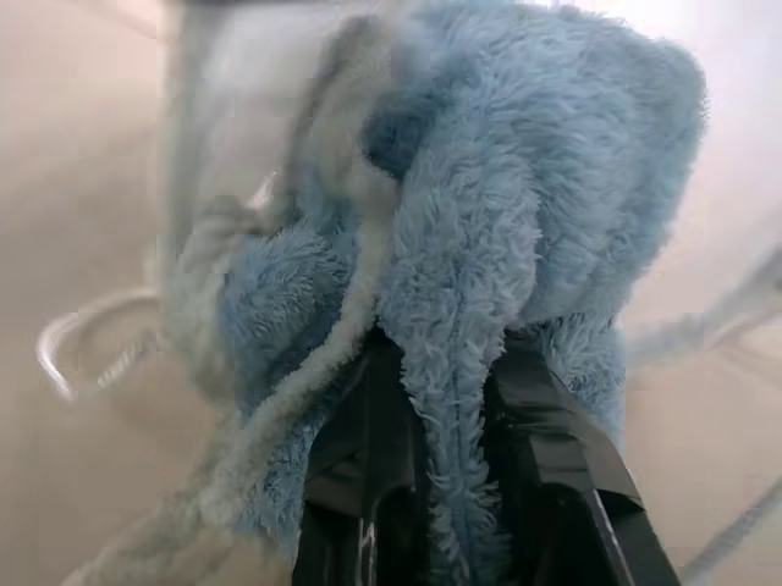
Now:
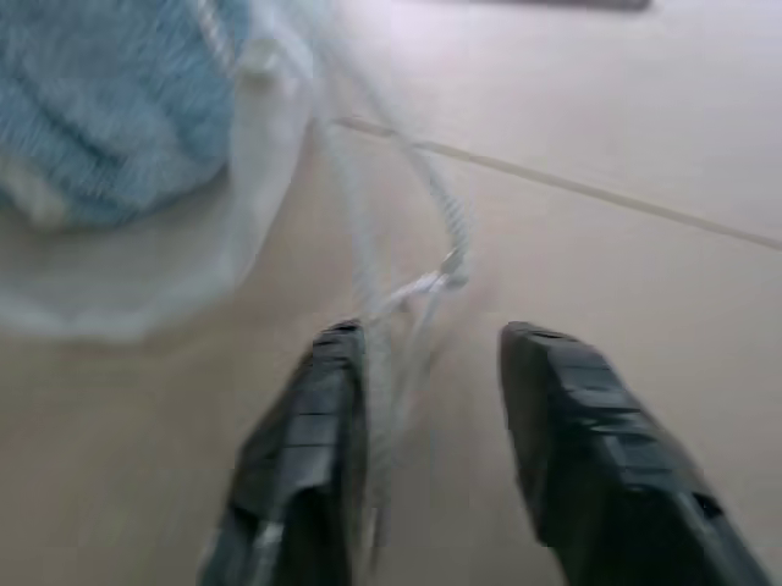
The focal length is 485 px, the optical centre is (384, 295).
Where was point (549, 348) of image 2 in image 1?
on the gripper
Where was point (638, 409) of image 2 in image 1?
on the gripper
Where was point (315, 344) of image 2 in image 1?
on the gripper
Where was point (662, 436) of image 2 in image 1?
on the gripper
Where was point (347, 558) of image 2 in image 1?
on the gripper
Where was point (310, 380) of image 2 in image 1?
on the gripper
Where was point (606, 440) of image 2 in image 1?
on the gripper
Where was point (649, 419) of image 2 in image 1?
on the gripper
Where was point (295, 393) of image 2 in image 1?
on the gripper
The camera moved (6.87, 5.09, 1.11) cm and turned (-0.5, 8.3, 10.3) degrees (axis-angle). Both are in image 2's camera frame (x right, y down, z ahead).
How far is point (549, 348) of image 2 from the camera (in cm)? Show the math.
In image 1: it moves with the camera, so can't triangulate
Estimated depth ≈ 7.7 cm
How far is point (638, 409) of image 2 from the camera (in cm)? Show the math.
In image 1: it moves with the camera, so can't triangulate
Estimated depth ≈ 6.5 cm
